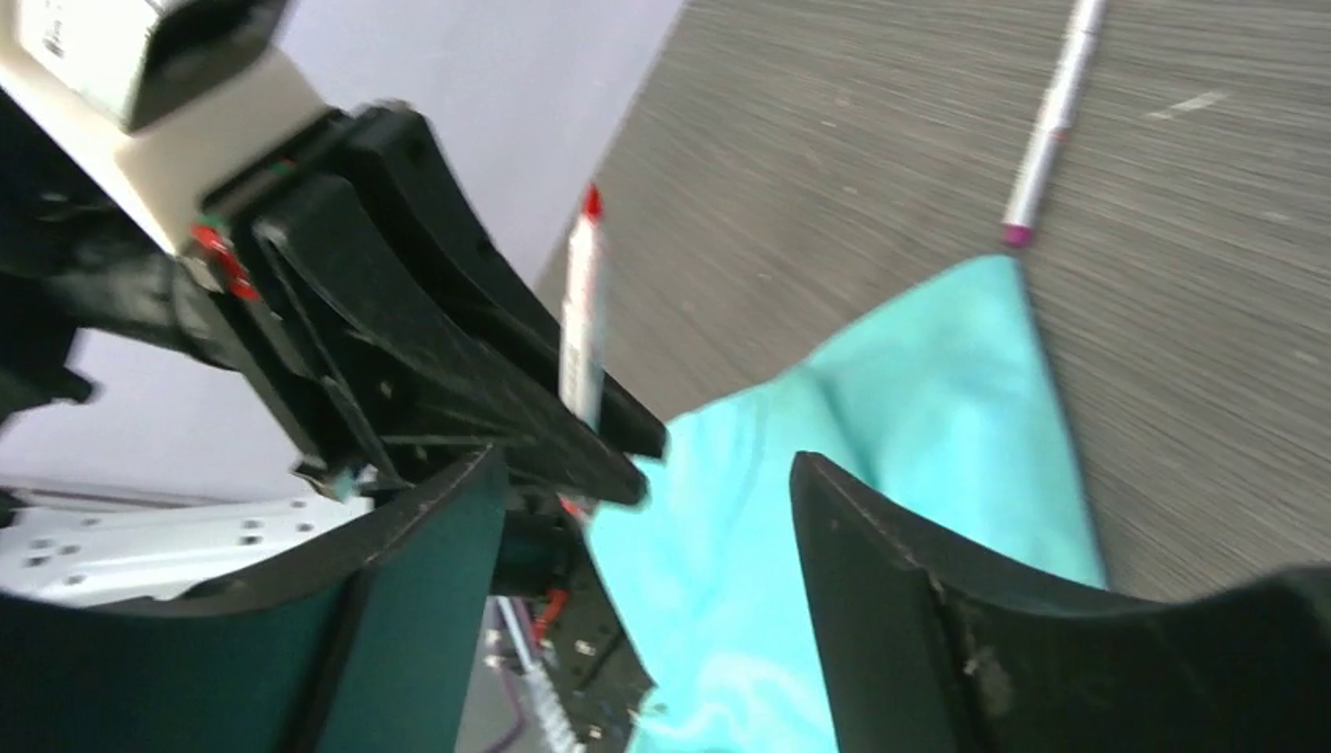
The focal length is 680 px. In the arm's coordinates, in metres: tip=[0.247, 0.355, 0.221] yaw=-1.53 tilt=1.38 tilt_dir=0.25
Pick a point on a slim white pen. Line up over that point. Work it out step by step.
Slim white pen: at (1055, 118)
Spot straight below the gripper: (1012, 569)
Offset right in the image ≈ 0.065 m
Offset up in the image ≈ 0.190 m
Image right, in the arm's axes = (cos(yaw), sin(yaw)) = (cos(-1.53), sin(-1.53)) = (0.041, -0.999)
Image up, in the arm's axes = (-sin(yaw), cos(yaw)) = (0.999, 0.041)
Move = offset right × image right + offset up × image up = 0.065 × (0.041, -0.999) + 0.190 × (0.999, 0.041) = (0.192, -0.057) m
Target = tip + move = (0.247, 0.355) + (0.192, -0.057) = (0.439, 0.298) m
Distance to move = √(0.192² + (-0.057)²) = 0.200 m
Lined up before the move (within 0.02 m)? 0.200 ≥ 0.02, so no
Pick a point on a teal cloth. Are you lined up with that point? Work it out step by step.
Teal cloth: at (922, 399)
Spot straight below the gripper: (1012, 569)
Offset right in the image ≈ -0.017 m
Offset up in the image ≈ 0.076 m
Image right, in the arm's axes = (cos(yaw), sin(yaw)) = (cos(-1.53), sin(-1.53)) = (0.041, -0.999)
Image up, in the arm's axes = (-sin(yaw), cos(yaw)) = (0.999, 0.041)
Move = offset right × image right + offset up × image up = -0.017 × (0.041, -0.999) + 0.076 × (0.999, 0.041) = (0.075, 0.020) m
Target = tip + move = (0.247, 0.355) + (0.075, 0.020) = (0.322, 0.375) m
Distance to move = √(0.075² + 0.020²) = 0.078 m
Lined up (within 0.02 m)? 0.078 ≥ 0.02, so no
